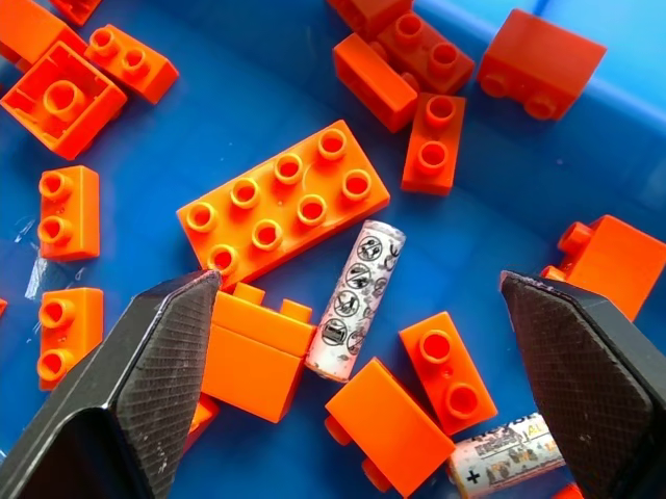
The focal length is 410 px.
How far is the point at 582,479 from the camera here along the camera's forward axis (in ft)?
0.23

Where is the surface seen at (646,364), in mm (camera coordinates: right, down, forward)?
(48, 17, 61)

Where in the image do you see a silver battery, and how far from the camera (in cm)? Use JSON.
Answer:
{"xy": [354, 300], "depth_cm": 12.2}

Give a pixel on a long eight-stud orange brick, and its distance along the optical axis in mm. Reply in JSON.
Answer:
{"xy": [283, 203], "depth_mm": 134}

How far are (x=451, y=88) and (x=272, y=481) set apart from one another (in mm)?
139

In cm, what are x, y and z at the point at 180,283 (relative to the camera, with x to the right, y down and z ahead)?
(-3.0, 0.7, 8.5)

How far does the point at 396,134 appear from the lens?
0.476 feet

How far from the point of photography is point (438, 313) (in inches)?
5.20

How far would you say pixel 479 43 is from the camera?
0.486 ft

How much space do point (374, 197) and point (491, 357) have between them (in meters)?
0.06

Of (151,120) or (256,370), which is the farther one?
(151,120)

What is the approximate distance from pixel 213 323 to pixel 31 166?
4.13 inches

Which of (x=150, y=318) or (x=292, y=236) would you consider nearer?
(x=150, y=318)

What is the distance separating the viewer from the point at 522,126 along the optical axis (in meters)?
0.14

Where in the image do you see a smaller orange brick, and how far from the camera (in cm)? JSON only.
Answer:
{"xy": [450, 372], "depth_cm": 11.7}

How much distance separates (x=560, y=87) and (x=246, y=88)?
0.355ft

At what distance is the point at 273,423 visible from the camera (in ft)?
0.42

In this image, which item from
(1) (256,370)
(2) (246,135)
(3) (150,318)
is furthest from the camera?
(2) (246,135)

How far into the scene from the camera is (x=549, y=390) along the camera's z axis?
0.08 m

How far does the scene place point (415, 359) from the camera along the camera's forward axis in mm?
120
